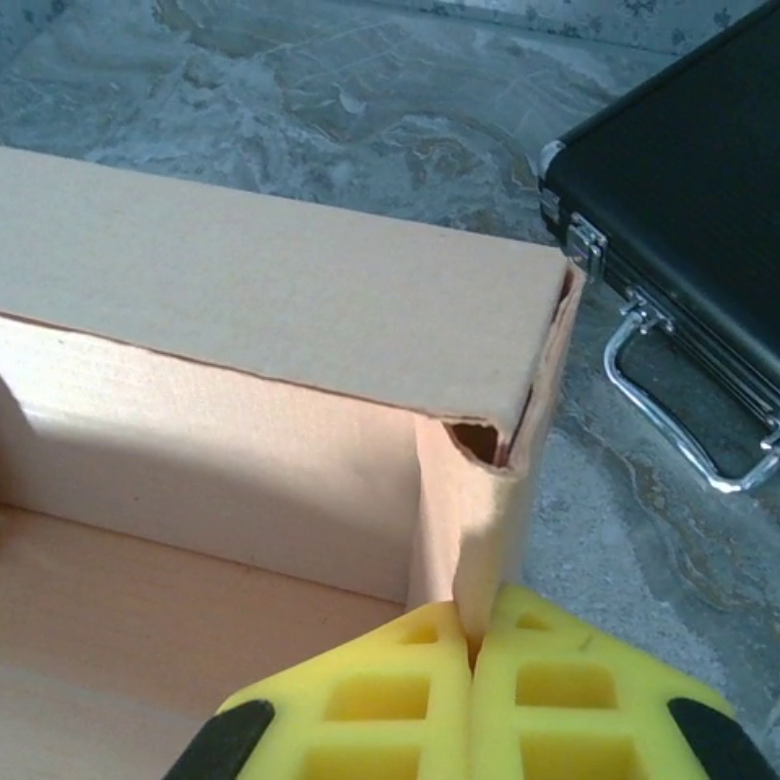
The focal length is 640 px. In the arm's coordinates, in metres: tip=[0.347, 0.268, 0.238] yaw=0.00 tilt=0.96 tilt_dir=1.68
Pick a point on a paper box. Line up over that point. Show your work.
Paper box: pixel (231, 277)
Where the gripper would land: (469, 630)
Offset right in the image ≈ -0.026 m
Offset up in the image ≈ 0.040 m
Image right, in the arm's axes = (cos(yaw), sin(yaw)) = (cos(0.00), sin(0.00)) = (1.000, 0.000)
Image up, in the arm's axes = (-sin(yaw), cos(yaw)) = (0.000, 1.000)
Move = offset right × image right + offset up × image up = -0.026 × (1.000, 0.000) + 0.040 × (0.000, 1.000) = (-0.026, 0.040) m
Goal = tip + move = (0.347, 0.268) + (-0.026, 0.040) = (0.321, 0.308) m
Length of the move = √((-0.026)² + 0.040²) = 0.048 m
Lined up already (within 0.02 m)? 0.048 ≥ 0.02, so no
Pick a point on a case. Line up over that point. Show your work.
Case: pixel (751, 197)
Where the gripper would land: (469, 630)
Offset right in the image ≈ 0.120 m
Offset up in the image ≈ 0.216 m
Image right, in the arm's axes = (cos(yaw), sin(yaw)) = (cos(0.00), sin(0.00)) = (1.000, 0.000)
Image up, in the arm's axes = (-sin(yaw), cos(yaw)) = (0.000, 1.000)
Move = offset right × image right + offset up × image up = 0.120 × (1.000, 0.000) + 0.216 × (0.000, 1.000) = (0.120, 0.216) m
Goal = tip + move = (0.347, 0.268) + (0.120, 0.216) = (0.467, 0.484) m
Length of the move = √(0.120² + 0.216²) = 0.247 m
Lined up already (within 0.02 m)? 0.247 ≥ 0.02, so no
